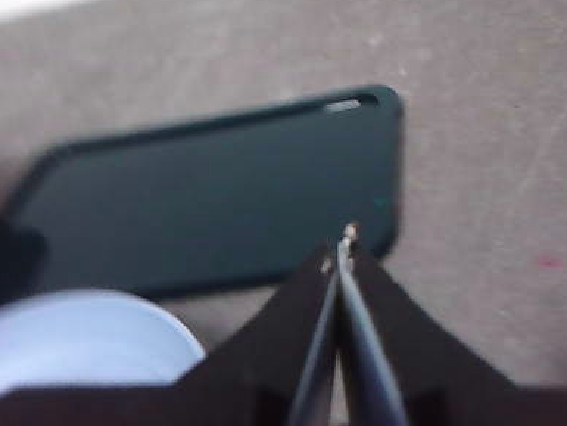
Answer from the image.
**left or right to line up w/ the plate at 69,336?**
Left.

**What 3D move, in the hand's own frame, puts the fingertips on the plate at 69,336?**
Left by 12.8 cm, down by 13.5 cm and forward by 15.6 cm.

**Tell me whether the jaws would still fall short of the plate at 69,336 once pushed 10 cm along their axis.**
Yep.

